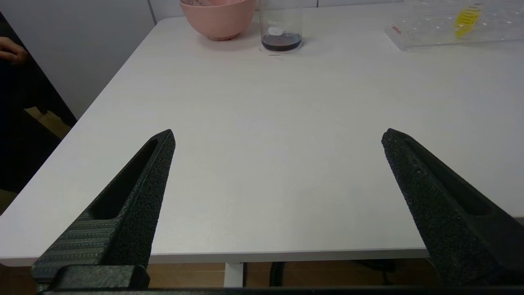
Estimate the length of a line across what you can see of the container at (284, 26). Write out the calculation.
Physical size ≈ 7.2 cm
Edges: (260, 25), (302, 25)
Size in pixels = 302 − 260 = 42 px
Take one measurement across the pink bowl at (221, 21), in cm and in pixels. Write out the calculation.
Physical size ≈ 11.7 cm
Edges: (187, 20), (251, 20)
Size in pixels = 251 − 187 = 64 px
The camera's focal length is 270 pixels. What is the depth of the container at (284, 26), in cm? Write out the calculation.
Distance = focal length × physical size / size in pixels = 270 × 7.2 / 42 = 46.3 cm
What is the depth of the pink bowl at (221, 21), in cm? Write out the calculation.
Distance = focal length × physical size / size in pixels = 270 × 11.7 / 64 = 49.4 cm
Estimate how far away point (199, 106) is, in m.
0.367
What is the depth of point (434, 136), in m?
0.291
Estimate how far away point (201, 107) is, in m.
0.365
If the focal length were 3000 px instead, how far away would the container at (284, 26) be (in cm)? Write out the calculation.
Distance = focal length × physical size / size in pixels = 3000 × 7.2 / 42 = 514.3 cm
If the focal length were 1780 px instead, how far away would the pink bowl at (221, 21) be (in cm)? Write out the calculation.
Distance = focal length × physical size / size in pixels = 1780 × 11.7 / 64 = 325.4 cm
